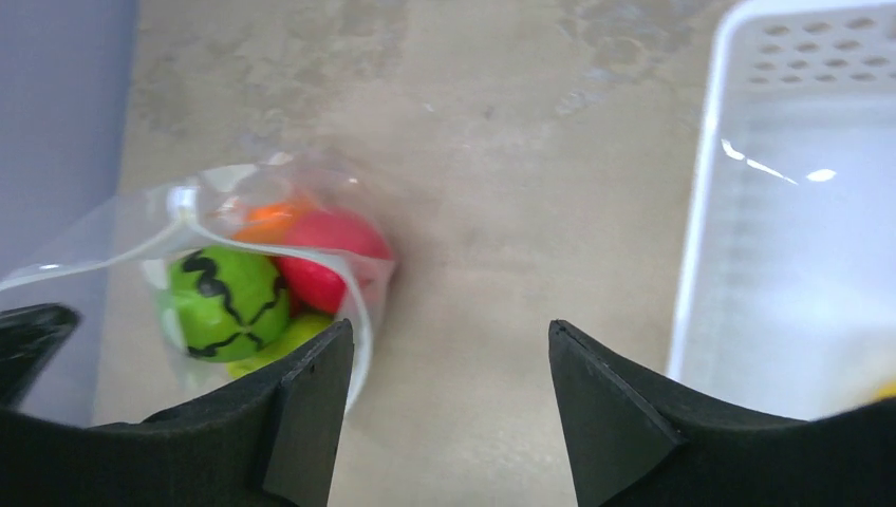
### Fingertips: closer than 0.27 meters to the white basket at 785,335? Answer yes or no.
yes

